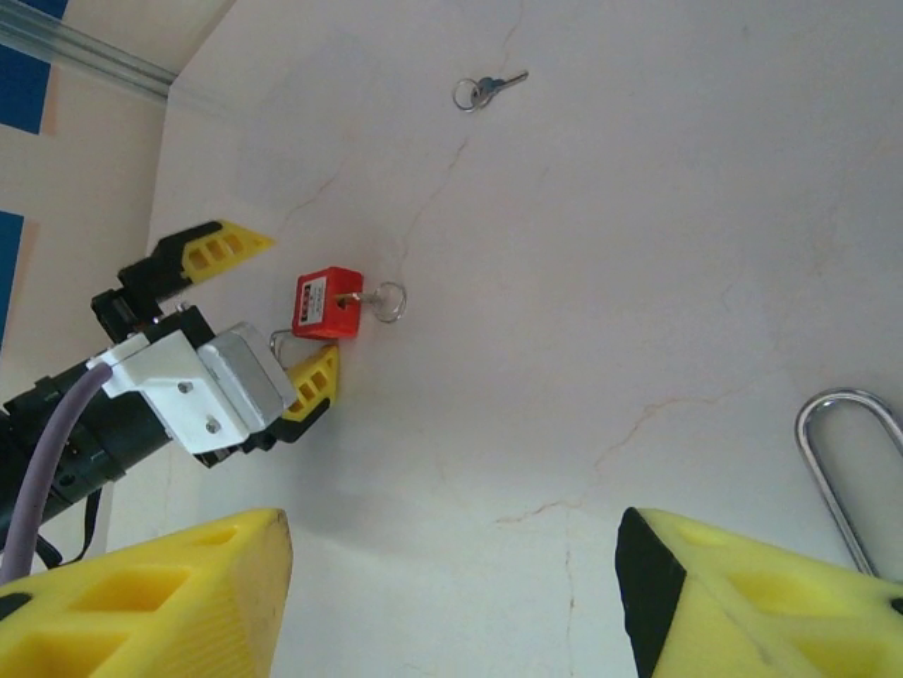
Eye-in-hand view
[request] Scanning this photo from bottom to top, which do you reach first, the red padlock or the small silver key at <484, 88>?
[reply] the red padlock
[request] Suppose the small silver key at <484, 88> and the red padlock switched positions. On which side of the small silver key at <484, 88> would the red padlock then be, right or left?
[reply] right
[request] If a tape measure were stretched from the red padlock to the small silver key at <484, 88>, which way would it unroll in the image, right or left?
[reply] right
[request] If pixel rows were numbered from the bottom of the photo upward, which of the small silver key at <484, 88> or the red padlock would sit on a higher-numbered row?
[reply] the small silver key
